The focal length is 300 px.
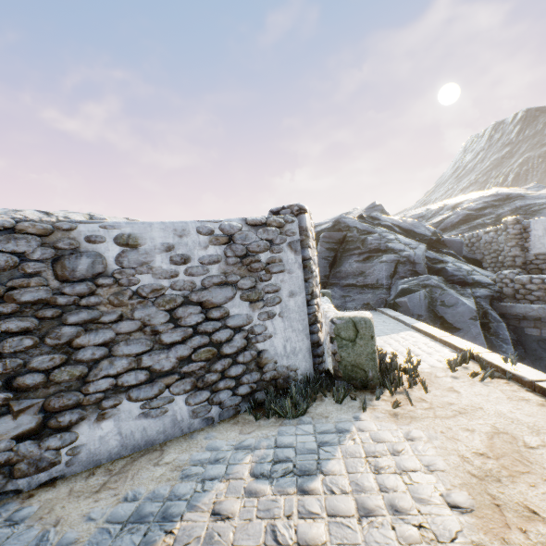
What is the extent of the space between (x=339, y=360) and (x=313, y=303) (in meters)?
1.04

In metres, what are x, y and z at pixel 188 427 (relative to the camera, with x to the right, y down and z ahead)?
(-1.16, 2.10, 4.06)

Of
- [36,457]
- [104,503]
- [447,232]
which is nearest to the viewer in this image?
[104,503]

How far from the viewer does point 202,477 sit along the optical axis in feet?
10.3

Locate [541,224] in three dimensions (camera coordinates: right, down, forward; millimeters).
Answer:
(9775, -1772, 10904)

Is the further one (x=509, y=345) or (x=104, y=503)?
(x=509, y=345)

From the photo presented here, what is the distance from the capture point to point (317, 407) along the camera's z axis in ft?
14.5

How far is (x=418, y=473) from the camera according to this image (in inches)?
114

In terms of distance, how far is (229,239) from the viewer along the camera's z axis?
451 centimetres

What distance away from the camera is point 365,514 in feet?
8.12

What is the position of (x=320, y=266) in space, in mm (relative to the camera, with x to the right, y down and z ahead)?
(2423, -359, 15131)

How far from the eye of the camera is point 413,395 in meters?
4.51

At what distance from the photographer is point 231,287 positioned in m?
4.49

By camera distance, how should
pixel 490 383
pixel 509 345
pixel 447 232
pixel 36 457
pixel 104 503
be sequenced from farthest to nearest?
pixel 447 232, pixel 509 345, pixel 490 383, pixel 36 457, pixel 104 503

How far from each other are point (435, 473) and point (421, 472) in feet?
0.40

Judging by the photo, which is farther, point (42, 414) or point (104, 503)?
point (42, 414)

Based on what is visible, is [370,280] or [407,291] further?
[370,280]

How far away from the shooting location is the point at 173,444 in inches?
150

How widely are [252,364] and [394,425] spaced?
6.85 ft

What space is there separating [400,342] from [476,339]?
4.99 metres

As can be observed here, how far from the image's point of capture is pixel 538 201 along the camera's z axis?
20909 mm

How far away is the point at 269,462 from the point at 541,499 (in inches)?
93.2

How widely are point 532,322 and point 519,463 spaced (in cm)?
1015
